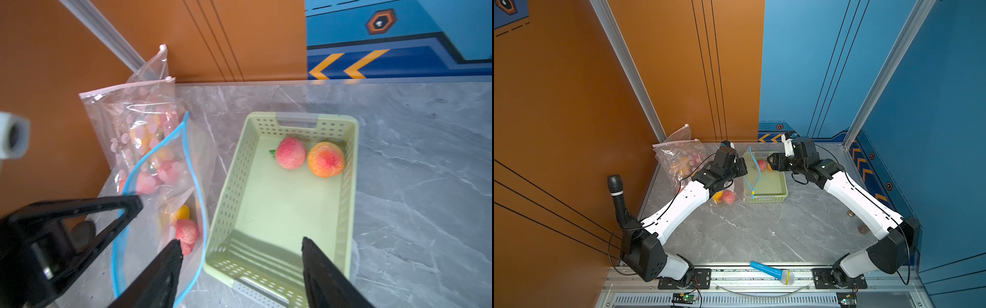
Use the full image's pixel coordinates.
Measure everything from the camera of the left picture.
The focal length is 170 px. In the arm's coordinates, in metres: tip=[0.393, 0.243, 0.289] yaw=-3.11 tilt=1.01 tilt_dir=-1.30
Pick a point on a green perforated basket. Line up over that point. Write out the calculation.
Green perforated basket: at (231, 181)
Spot straight below the gripper: (294, 252)
Offset right in the picture ≈ -0.098 m
Offset up in the picture ≈ 0.114 m
Picture right, in the arm's axes = (cos(yaw), sin(yaw)) = (cos(-3.11), sin(-3.11)) = (-1.000, -0.032)
Picture up, in the arm's axes = (-sin(yaw), cos(yaw)) = (0.032, -1.000)
Move = offset right · picture right + offset up · picture up = -0.098 · (-1.000, -0.032) + 0.114 · (0.032, -1.000) = (0.102, -0.111) m
New position = tip + move = (0.393, 0.243) + (0.102, -0.111) = (0.495, 0.132) m
Length of the move = √(0.102² + (-0.111)²) = 0.151 m
Lined up before moving (within 0.02 m)? 0.151 ≥ 0.02, so no
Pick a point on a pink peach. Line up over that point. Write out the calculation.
Pink peach: at (186, 231)
Spot straight below the gripper: (294, 252)
Offset right in the picture ≈ -0.207 m
Offset up in the picture ≈ 0.033 m
Picture right, in the arm's axes = (cos(yaw), sin(yaw)) = (cos(-3.11), sin(-3.11)) = (-1.000, -0.032)
Picture up, in the arm's axes = (-sin(yaw), cos(yaw)) = (0.032, -1.000)
Move = offset right · picture right + offset up · picture up = -0.207 · (-1.000, -0.032) + 0.033 · (0.032, -1.000) = (0.208, -0.026) m
New position = tip + move = (0.393, 0.243) + (0.208, -0.026) = (0.601, 0.217) m
Length of the move = √(0.208² + (-0.026)²) = 0.210 m
Lined up before moving (within 0.02 m)? 0.210 ≥ 0.02, so no
